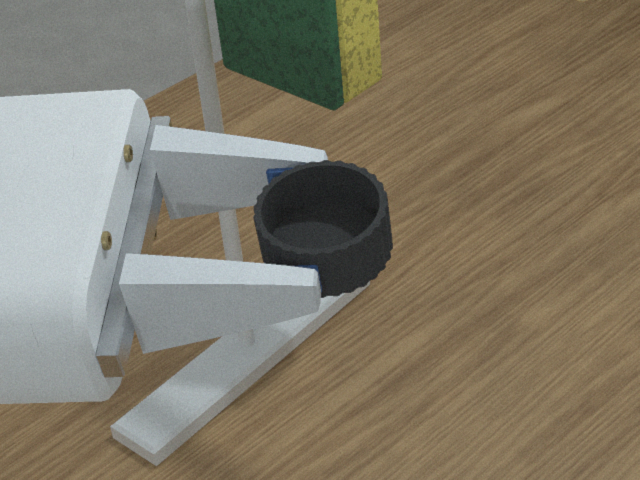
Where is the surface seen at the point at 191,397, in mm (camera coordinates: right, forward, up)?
(-62, 606, -76)

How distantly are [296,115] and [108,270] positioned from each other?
50.1 cm

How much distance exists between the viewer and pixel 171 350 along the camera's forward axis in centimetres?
65.1

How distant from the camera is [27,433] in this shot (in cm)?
61.2

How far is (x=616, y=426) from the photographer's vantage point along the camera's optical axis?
0.586m

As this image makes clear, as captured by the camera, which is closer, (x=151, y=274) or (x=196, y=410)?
(x=151, y=274)

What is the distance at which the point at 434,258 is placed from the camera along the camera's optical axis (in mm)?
694

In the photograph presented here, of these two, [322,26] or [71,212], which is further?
[322,26]

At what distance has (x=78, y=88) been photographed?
2.200m

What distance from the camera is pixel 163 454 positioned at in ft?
1.926

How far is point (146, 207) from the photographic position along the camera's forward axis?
0.351 metres

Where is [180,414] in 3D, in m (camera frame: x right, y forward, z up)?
(-0.066, 0.597, -0.083)

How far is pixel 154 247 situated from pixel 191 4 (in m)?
0.234

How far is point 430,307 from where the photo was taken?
66.2 centimetres

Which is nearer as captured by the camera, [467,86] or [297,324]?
[297,324]

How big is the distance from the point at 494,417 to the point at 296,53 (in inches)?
8.27

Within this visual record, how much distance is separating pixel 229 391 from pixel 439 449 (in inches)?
4.15
